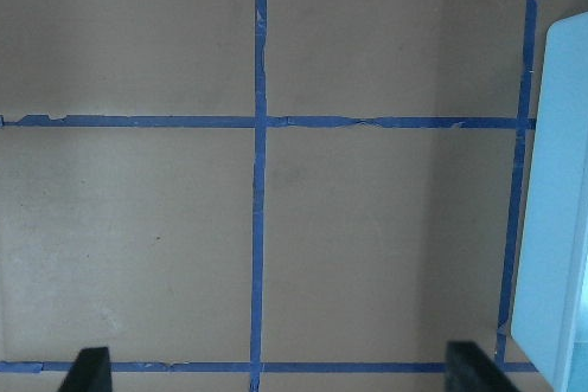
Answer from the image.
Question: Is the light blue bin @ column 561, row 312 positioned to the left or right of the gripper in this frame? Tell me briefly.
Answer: Right, no doubt.

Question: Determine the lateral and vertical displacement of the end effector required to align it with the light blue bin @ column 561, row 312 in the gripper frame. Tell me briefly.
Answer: Shift 249 millimetres to the right and 95 millimetres down.

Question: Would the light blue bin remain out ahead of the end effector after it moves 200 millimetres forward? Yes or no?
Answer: yes

